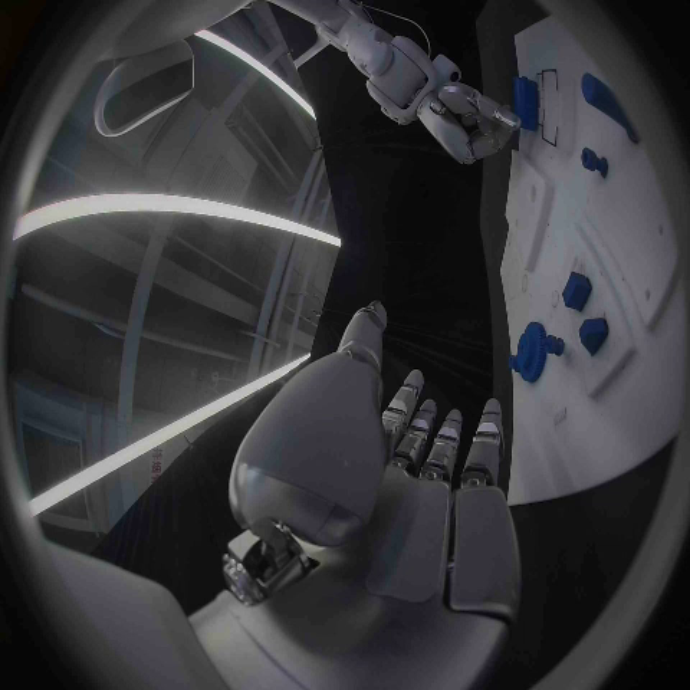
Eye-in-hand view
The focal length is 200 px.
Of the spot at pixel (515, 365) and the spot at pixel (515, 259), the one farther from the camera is the spot at pixel (515, 259).
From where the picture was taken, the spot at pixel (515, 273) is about 23.9 centimetres away.
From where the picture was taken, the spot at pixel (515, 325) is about 23.2 centimetres away.
